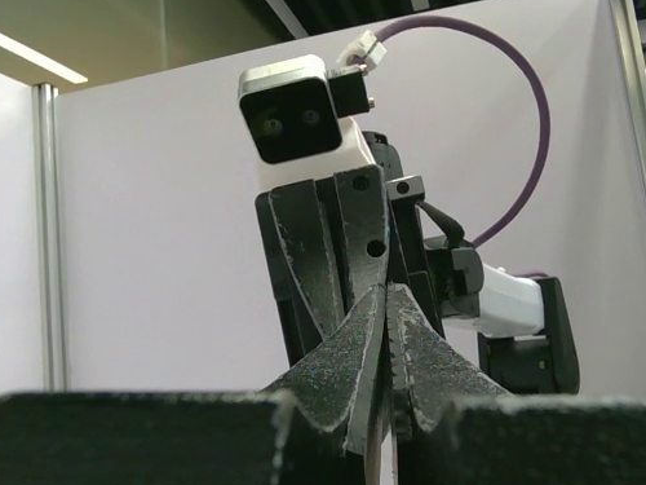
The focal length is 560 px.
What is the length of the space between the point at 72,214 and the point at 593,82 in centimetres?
90.2

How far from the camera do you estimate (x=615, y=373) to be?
2.492 feet

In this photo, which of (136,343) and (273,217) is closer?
(273,217)

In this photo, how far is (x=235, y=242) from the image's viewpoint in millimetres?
959

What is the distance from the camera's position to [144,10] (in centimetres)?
275.9

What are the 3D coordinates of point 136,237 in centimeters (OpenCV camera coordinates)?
(-31.7, -1.0, 101.2)

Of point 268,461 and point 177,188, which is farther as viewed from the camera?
point 177,188

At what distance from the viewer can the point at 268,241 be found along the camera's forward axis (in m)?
0.27

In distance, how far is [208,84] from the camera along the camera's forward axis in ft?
3.27

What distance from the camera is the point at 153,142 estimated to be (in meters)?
1.02

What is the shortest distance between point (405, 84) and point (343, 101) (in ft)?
2.05

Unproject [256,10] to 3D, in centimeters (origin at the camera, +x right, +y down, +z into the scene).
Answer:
(-43.4, -154.1, 376.4)

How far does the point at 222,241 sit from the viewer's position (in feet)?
3.17

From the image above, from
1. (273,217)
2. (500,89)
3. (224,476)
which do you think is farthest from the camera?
(500,89)

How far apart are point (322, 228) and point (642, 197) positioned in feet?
2.28

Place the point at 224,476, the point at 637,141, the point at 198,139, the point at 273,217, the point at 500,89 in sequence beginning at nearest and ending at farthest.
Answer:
the point at 224,476 → the point at 273,217 → the point at 637,141 → the point at 500,89 → the point at 198,139

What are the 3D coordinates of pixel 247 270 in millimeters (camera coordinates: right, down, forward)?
(-121, 46, 950)

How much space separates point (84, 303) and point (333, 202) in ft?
2.92

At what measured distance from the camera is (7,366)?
94.9cm

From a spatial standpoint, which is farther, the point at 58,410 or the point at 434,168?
the point at 434,168

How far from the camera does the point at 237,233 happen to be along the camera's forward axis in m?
0.96

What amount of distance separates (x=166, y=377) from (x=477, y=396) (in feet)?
3.17
